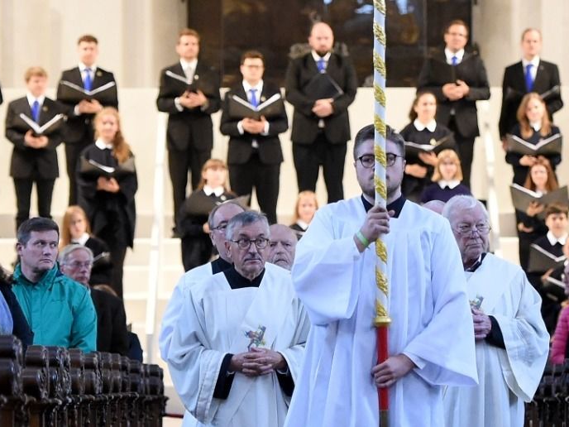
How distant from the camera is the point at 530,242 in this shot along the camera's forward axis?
106 ft

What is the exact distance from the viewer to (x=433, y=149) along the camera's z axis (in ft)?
106

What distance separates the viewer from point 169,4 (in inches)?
1835

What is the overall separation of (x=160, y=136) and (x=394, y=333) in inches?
928

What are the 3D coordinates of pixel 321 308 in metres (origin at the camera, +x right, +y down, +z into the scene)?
(0.14, 0.35, 14.59)

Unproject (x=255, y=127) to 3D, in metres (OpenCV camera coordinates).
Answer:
(-0.24, -0.74, 33.78)

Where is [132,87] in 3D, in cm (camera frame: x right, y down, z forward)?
(-171, -142, 4479)

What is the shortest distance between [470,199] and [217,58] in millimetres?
28068

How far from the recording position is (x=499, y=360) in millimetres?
17712

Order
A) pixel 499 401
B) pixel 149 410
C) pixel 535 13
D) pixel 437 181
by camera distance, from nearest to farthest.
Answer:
pixel 499 401
pixel 149 410
pixel 437 181
pixel 535 13

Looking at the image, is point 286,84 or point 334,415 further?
point 286,84

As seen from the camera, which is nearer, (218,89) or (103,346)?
(103,346)

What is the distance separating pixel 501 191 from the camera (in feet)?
136

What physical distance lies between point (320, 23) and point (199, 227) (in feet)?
11.9

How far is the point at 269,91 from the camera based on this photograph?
34533 millimetres

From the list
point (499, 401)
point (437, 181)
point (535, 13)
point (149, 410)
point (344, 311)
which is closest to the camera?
point (344, 311)

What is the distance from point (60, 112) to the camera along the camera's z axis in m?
34.7

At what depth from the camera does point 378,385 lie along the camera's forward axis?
14646mm

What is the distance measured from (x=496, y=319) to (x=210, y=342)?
1519 millimetres

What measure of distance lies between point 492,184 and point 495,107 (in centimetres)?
635

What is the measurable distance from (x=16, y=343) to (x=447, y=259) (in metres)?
2.85

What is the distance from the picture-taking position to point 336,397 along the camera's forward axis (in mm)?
14819

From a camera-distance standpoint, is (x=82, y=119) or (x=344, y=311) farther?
(x=82, y=119)
